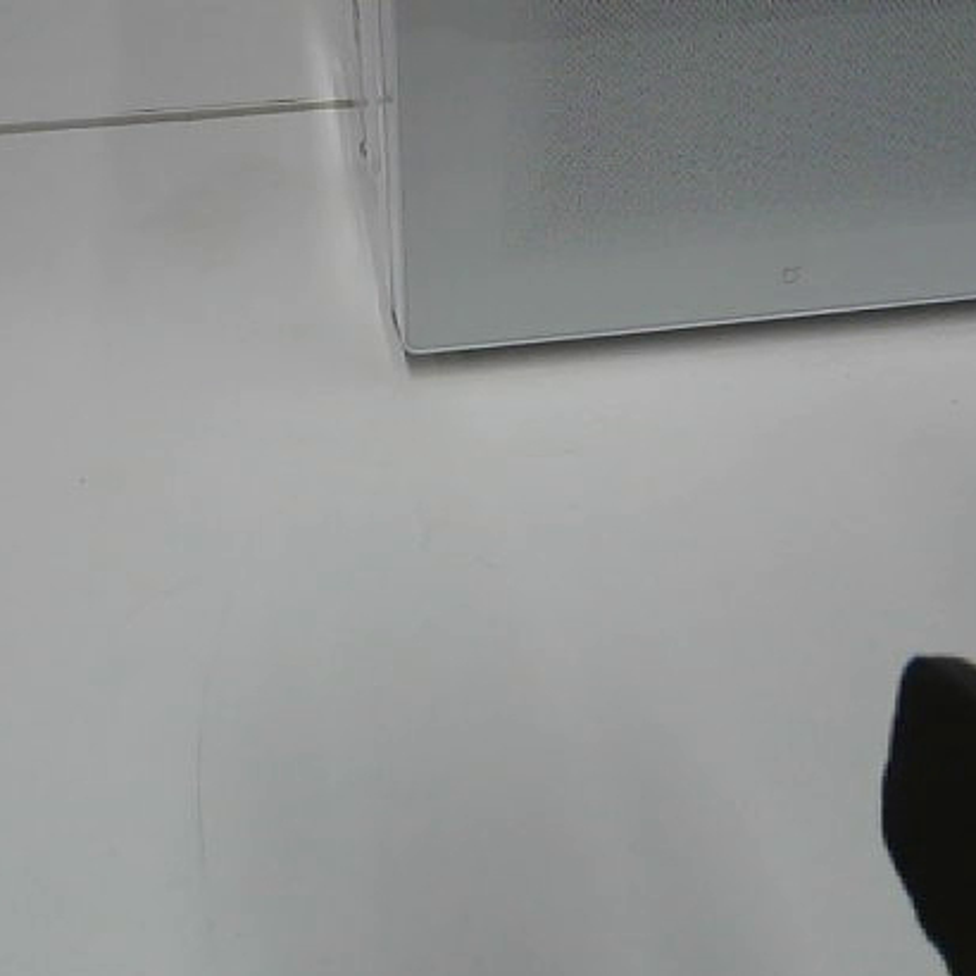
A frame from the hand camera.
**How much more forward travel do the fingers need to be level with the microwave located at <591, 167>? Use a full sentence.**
The fingertips would come level with the microwave located at <591, 167> after a forward move of 38.5 centimetres.

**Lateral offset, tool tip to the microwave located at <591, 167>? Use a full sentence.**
The horizontal offset in the image from the tool tip to the microwave located at <591, 167> is 7.1 centimetres to the right.

